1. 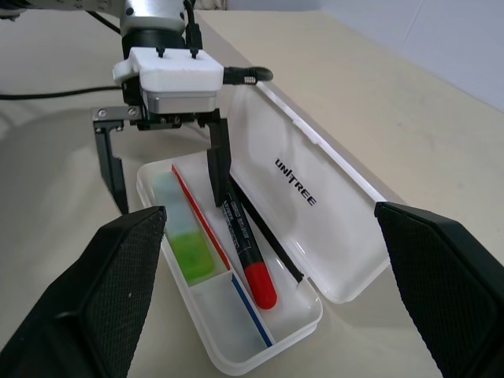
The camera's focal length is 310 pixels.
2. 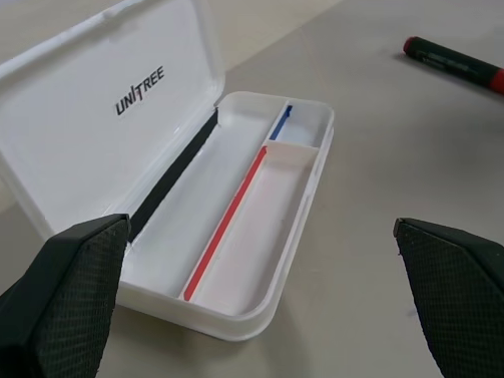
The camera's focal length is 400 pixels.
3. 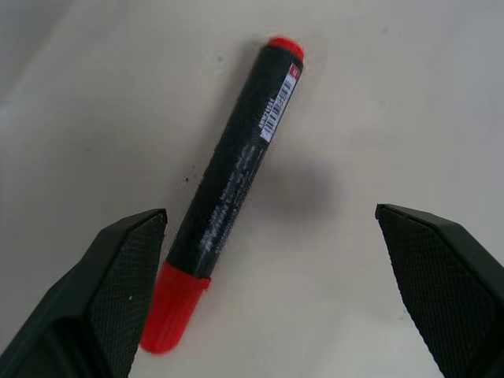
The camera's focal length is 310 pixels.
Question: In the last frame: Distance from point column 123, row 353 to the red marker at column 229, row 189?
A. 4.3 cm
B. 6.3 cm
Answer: B.

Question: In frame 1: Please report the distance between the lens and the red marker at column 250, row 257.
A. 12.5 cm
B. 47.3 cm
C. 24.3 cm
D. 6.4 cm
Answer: C.

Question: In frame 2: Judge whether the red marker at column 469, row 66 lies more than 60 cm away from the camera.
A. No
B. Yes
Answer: A.

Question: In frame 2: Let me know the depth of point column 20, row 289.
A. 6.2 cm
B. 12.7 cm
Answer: A.

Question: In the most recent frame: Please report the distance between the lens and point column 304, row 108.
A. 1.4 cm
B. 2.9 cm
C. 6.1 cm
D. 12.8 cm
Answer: D.

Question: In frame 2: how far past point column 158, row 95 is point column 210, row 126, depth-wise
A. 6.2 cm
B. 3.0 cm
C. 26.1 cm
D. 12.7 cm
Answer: A.

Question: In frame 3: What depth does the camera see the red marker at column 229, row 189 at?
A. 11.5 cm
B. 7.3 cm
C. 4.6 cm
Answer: A.

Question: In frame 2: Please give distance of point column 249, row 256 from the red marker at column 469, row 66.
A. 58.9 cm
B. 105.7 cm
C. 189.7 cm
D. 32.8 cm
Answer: D.

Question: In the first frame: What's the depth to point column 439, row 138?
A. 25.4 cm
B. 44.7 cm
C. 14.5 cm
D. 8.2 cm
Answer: B.

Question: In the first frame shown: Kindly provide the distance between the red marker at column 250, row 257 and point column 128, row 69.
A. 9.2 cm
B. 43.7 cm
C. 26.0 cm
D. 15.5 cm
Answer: D.

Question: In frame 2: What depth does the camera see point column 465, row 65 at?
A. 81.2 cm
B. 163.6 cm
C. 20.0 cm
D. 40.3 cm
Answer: D.

